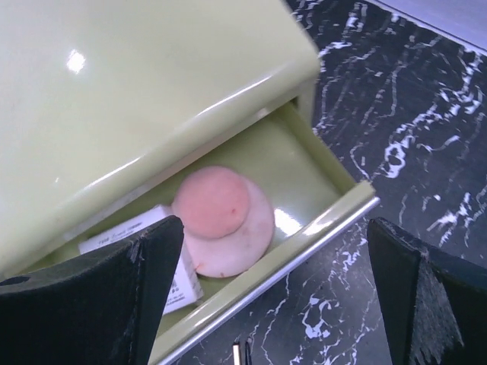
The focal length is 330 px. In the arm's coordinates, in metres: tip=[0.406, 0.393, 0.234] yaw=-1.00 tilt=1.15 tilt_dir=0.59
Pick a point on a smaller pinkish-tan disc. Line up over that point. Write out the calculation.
Smaller pinkish-tan disc: at (210, 205)
Spot straight below the gripper: (284, 242)
Gap right in the picture ≈ -0.059 m
Gap up in the picture ≈ 0.033 m
Picture right, in the arm's axes = (cos(yaw), sin(yaw)) = (cos(-1.00), sin(-1.00)) = (0.540, -0.841)
Picture up, in the arm's axes = (-sin(yaw), cos(yaw)) = (0.841, 0.540)
Move = gap right × picture right + gap up × picture up = -0.059 × (0.540, -0.841) + 0.033 × (0.841, 0.540) = (-0.004, 0.067) m
New position = tip + move = (0.406, 0.393) + (-0.004, 0.067) = (0.402, 0.460) m
Length of the move = √((-0.004)² + 0.067²) = 0.067 m
Lined up to begin with (within 0.02 m)? 0.067 ≥ 0.02, so no
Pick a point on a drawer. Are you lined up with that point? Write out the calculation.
Drawer: at (275, 152)
Spot straight below the gripper: (284, 242)
Gap right in the picture ≈ -0.010 m
Gap up in the picture ≈ 0.085 m
Picture right, in the arm's axes = (cos(yaw), sin(yaw)) = (cos(-1.00), sin(-1.00)) = (0.540, -0.841)
Picture up, in the arm's axes = (-sin(yaw), cos(yaw)) = (0.841, 0.540)
Move = gap right × picture right + gap up × picture up = -0.010 × (0.540, -0.841) + 0.085 × (0.841, 0.540) = (0.066, 0.054) m
New position = tip + move = (0.406, 0.393) + (0.066, 0.054) = (0.472, 0.447) m
Length of the move = √(0.066² + 0.054²) = 0.085 m
Lined up (within 0.02 m)? 0.085 ≥ 0.02, so no
